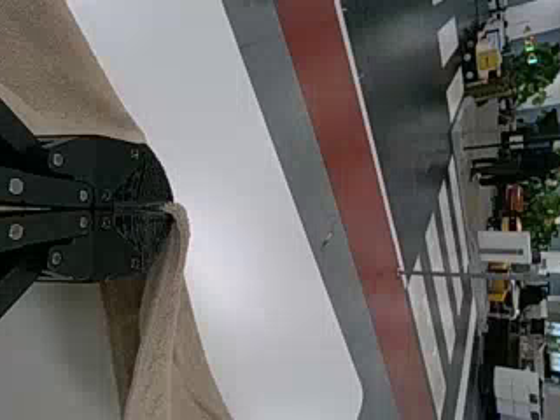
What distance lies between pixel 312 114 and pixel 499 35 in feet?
24.71

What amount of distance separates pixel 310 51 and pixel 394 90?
5.664ft

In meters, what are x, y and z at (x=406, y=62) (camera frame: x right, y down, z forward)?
(1.444, -1.681, 4.213)

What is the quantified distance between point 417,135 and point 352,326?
106.31 inches

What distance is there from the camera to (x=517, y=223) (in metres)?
8.50

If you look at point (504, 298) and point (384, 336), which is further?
point (504, 298)

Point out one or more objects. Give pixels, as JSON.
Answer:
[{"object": "towel", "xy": [168, 322]}]

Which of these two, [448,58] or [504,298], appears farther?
[504,298]

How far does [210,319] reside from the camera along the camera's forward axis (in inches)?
19.54

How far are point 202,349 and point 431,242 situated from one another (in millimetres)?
4705

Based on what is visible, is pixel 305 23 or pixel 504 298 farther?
pixel 504 298

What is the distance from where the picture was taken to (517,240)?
21.738 ft

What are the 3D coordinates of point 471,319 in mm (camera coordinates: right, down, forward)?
(3552, 2028, 6817)

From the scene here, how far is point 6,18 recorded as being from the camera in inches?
12.22

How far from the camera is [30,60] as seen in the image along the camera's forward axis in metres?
0.32

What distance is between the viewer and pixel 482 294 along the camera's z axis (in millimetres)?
7681

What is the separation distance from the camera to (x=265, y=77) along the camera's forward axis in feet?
6.46

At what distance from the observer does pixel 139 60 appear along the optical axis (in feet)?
1.42
